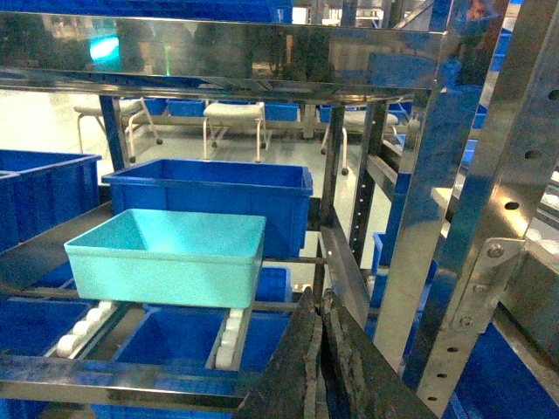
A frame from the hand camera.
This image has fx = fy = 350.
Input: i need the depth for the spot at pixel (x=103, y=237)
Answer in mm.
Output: 681 millimeters
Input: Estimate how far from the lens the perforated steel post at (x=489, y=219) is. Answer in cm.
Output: 33.2 centimeters
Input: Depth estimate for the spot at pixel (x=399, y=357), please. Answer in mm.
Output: 386 millimeters
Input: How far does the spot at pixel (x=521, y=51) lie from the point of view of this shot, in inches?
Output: 10.9 inches
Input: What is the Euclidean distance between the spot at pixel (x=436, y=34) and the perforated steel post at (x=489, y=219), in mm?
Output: 186 millimeters
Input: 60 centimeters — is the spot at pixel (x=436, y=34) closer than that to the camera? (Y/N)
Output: Y
